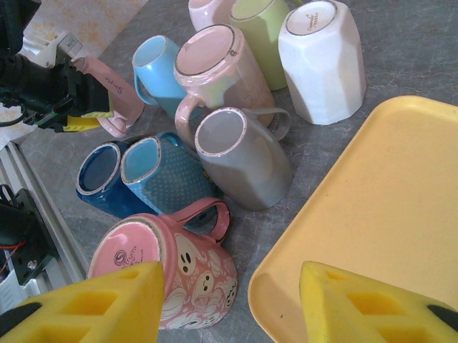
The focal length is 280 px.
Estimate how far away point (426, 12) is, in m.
0.334
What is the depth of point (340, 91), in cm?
28.1
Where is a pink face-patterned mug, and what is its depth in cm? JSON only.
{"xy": [194, 274], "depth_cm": 21.9}
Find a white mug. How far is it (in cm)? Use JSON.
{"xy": [322, 58], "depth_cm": 25.0}
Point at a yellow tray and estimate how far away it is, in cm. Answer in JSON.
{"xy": [386, 201], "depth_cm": 25.8}
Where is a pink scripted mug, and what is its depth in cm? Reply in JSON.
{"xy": [113, 92], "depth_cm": 42.5}
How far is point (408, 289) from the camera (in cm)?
22.3
